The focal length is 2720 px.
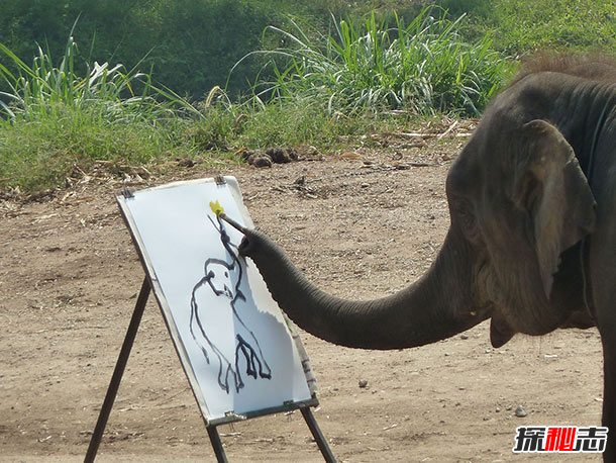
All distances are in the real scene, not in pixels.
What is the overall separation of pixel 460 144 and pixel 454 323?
12.7 m

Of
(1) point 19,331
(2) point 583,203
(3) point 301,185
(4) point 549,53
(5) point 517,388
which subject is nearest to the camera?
(2) point 583,203

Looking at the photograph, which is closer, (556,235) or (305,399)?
(556,235)

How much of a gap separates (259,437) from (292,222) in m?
6.09

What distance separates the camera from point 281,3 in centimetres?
3539

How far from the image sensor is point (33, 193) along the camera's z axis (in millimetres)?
20886

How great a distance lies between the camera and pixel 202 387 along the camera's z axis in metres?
10.2

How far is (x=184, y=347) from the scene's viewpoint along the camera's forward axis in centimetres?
1026

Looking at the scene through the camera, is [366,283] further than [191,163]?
No

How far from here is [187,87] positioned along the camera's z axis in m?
31.8

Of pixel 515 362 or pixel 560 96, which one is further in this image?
pixel 515 362

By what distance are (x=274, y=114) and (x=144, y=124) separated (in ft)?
3.67

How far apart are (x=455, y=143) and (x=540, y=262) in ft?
45.6

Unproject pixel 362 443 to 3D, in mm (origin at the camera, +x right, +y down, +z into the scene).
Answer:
(249, 975, 12519)

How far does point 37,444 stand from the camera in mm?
13100

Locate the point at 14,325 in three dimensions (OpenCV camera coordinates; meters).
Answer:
(-1.80, 0.57, 16.64)

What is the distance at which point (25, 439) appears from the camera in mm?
13216

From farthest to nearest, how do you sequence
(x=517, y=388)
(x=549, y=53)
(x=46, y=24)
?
(x=46, y=24)
(x=517, y=388)
(x=549, y=53)

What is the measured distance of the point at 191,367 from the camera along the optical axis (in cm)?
1022

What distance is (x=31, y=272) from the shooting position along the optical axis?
18.1 meters

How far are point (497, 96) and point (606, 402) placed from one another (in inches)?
47.4

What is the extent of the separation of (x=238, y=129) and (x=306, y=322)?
1347 cm

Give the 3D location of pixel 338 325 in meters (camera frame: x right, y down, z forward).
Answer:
(0.11, 0.33, 9.46)
